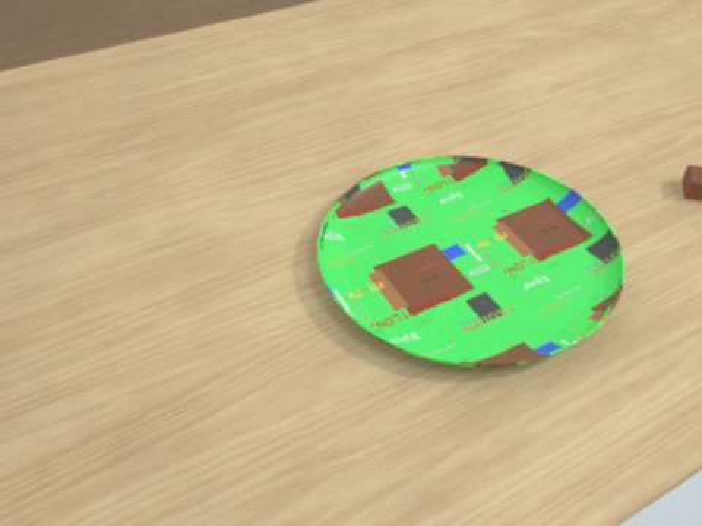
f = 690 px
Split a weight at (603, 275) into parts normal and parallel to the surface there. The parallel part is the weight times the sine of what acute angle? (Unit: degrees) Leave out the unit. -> 22
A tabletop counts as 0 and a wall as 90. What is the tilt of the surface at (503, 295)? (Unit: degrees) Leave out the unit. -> 0
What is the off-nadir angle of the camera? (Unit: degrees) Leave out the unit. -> 46
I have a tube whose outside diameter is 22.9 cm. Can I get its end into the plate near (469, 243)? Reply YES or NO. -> NO
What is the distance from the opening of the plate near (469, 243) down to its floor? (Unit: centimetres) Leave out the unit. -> 0.8
